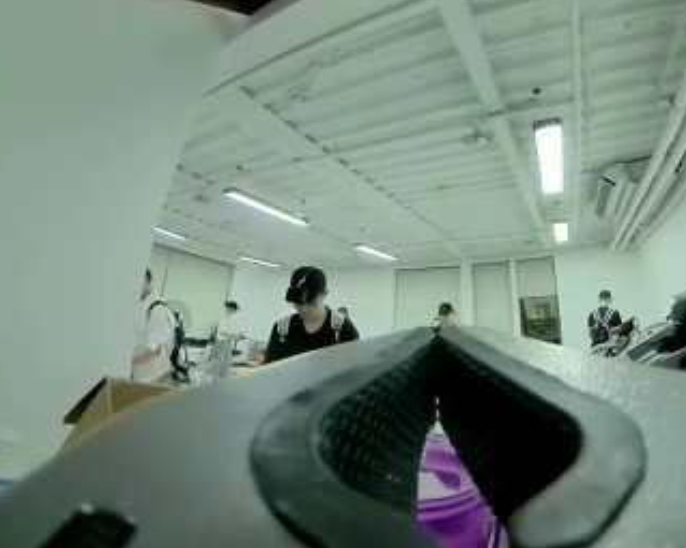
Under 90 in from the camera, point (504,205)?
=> nope
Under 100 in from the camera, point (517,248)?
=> nope
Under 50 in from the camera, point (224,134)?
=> nope
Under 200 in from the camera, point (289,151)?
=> yep
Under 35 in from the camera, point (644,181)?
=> nope
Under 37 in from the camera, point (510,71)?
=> nope
